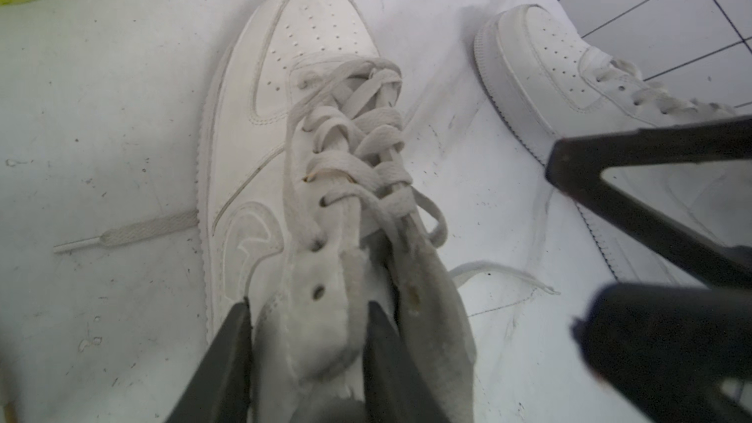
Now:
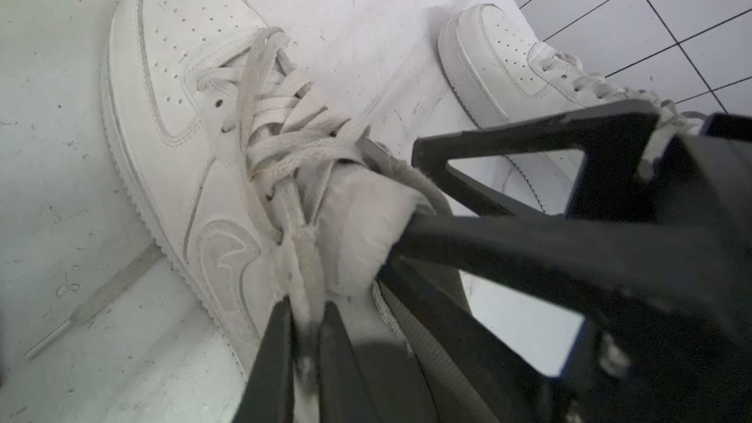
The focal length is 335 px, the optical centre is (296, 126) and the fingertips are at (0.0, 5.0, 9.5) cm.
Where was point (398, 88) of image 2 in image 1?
[432, 99]
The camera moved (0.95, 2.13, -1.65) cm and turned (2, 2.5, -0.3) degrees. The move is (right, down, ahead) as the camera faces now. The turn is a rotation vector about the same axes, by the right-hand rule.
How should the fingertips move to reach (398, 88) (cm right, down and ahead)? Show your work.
Same point in image 1: (432, 99)
Lens distortion: small
With the camera's turn undone = (432, 99) rotated by (-2, -2.5, 0.3) degrees = (415, 112)
Disparity in y = 112 − 88 = 24 px
Pixels from centre = 112 − 126 = -14 px
Depth = (focal length × move down − pixels from centre × move ahead) ÷ disparity = (335 × 2.13 − (-14) × (-1.65)) ÷ 24 = (713.55 − 23.1) ÷ 24 = 690.45 ÷ 24 = 28.8 cm
Right of the camera ≈ 8.7 cm
Down from the camera ≈ -3.1 cm
From the fingertips = (right, down, depth) − fingertips = (8.7, -3.1, 28.8) − (0.0, 5.0, 9.5) = (8.7, -8.1, 19.3) cm
Between the fingers? no
